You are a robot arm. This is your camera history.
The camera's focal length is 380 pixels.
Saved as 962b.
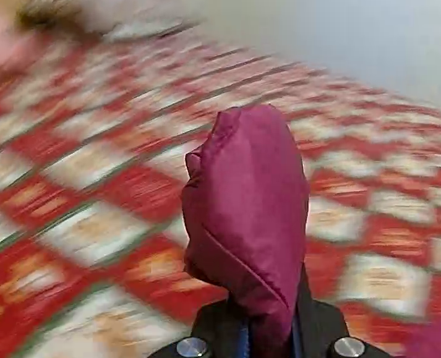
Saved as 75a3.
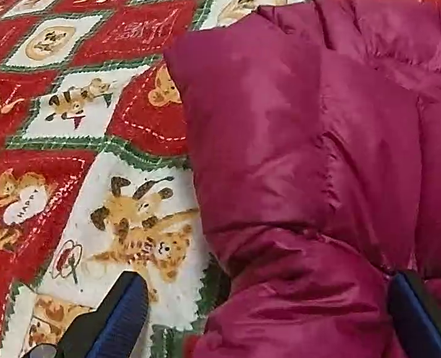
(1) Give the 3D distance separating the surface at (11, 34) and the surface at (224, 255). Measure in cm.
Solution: 33.3 cm
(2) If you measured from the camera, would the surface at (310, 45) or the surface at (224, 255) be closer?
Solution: the surface at (224, 255)
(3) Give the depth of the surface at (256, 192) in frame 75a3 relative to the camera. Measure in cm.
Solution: 8.8 cm
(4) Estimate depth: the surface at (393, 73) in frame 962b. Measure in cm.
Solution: 169.0 cm
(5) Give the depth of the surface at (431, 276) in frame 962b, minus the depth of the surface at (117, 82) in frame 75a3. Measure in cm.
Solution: 14.8 cm
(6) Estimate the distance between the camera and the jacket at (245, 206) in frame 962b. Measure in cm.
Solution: 8.4 cm
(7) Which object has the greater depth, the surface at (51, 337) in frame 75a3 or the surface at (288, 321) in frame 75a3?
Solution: the surface at (51, 337) in frame 75a3
